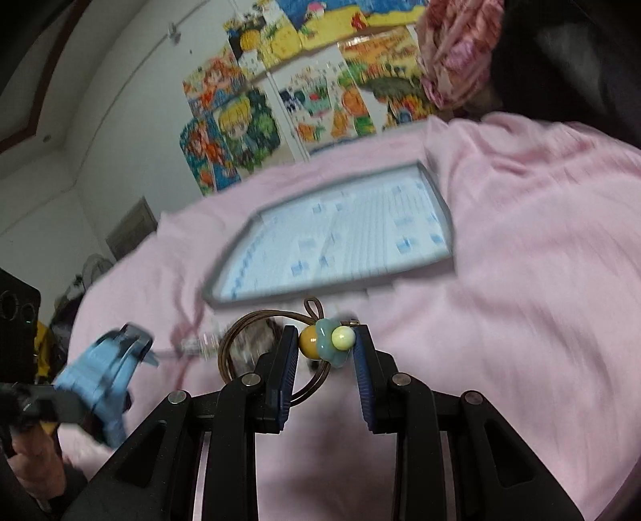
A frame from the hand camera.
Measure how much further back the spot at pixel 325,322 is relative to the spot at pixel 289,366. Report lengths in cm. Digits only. 2.9
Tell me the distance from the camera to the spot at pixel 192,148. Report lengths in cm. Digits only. 92.5
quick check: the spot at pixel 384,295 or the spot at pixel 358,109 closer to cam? spot at pixel 384,295
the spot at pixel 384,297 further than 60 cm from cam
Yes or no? no
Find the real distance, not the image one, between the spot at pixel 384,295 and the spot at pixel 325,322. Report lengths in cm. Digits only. 12.9
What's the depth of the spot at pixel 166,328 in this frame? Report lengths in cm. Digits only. 29.9
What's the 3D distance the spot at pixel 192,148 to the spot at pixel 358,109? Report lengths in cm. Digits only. 76.0
